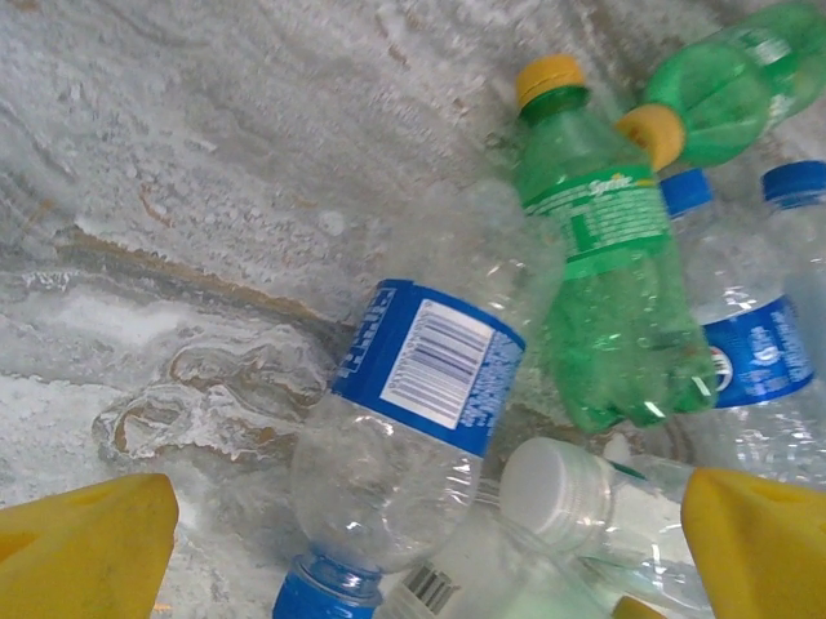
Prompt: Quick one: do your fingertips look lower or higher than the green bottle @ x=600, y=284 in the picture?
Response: Lower.

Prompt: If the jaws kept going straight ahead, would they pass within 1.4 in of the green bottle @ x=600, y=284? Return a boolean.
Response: false

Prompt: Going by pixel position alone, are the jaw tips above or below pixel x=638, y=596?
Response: Above.

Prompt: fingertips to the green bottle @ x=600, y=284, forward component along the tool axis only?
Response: Roughly 10.9 cm.

